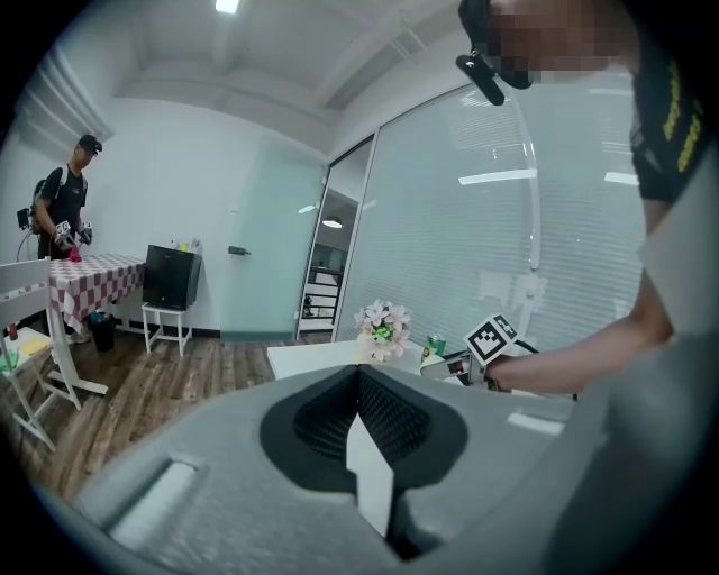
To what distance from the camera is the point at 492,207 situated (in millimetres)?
574

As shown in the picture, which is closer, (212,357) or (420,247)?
(420,247)

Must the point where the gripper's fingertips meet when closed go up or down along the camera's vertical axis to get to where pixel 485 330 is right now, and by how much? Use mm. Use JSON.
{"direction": "down", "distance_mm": 28}

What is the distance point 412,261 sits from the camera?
0.879 metres

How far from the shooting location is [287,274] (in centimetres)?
191.3

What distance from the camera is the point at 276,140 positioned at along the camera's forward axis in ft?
5.037

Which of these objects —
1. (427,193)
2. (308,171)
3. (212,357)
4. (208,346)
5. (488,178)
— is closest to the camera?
(488,178)

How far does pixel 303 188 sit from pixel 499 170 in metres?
1.968

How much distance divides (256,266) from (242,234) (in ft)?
1.259

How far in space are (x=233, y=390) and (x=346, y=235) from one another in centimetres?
216.6

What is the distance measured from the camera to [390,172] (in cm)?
107.5

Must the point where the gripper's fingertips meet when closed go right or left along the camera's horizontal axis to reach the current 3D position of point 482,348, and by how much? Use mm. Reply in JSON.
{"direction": "right", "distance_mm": 206}

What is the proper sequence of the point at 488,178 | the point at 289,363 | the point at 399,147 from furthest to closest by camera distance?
the point at 399,147
the point at 488,178
the point at 289,363

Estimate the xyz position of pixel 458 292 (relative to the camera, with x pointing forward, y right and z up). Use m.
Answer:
(0.673, 0.433, -0.035)

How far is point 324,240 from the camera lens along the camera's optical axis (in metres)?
2.247

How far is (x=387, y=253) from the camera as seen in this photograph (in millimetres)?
1025

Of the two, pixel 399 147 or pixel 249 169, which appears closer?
pixel 399 147

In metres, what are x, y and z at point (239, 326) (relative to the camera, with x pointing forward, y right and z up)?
(1.655, -1.345, -0.472)

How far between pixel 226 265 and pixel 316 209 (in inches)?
48.65

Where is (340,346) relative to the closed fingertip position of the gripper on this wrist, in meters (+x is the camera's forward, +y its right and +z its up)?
(0.471, -0.073, -0.168)

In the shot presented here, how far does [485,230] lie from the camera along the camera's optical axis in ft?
1.961

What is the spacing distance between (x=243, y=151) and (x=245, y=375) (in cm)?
227.6

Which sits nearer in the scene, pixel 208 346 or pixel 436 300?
pixel 436 300

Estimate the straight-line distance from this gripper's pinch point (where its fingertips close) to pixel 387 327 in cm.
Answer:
34.8

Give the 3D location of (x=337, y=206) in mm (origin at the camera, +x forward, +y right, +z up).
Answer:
(2261, -305, 1114)

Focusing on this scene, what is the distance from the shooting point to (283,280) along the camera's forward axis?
1895mm

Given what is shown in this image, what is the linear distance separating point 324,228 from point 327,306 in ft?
3.807
